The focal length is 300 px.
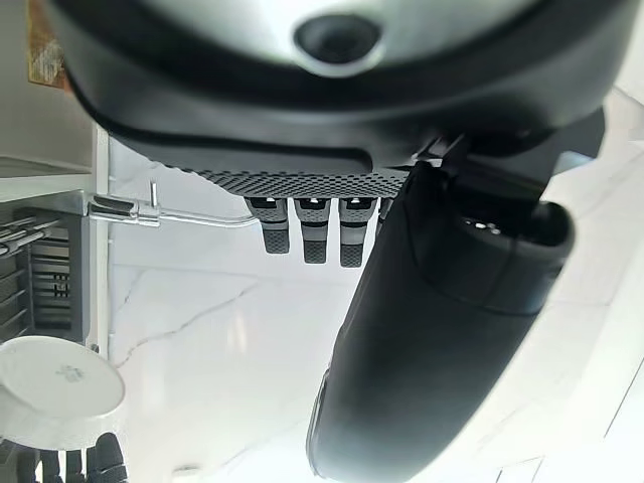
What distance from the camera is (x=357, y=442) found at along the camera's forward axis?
2.99 inches

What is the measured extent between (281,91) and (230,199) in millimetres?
639

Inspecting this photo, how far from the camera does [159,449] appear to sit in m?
0.73

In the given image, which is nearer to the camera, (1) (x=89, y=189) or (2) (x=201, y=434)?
(1) (x=89, y=189)

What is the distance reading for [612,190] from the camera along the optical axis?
1.03 m

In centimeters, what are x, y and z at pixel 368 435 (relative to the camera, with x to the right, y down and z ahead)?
(0.8, 4.4, 7.4)

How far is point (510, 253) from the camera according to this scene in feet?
0.16

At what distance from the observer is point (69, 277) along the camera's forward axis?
1.457ft

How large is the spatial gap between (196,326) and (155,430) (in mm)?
274

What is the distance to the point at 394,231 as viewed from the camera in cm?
5.9

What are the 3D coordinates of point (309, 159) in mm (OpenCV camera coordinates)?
(-6, -19, 63)

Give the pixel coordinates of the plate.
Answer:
(55, 386)

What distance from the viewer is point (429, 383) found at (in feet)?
0.21

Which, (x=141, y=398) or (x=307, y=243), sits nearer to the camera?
(x=307, y=243)

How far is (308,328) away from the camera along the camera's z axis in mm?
811

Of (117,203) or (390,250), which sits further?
(117,203)

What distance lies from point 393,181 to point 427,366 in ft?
0.20

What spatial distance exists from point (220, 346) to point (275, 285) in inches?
7.58
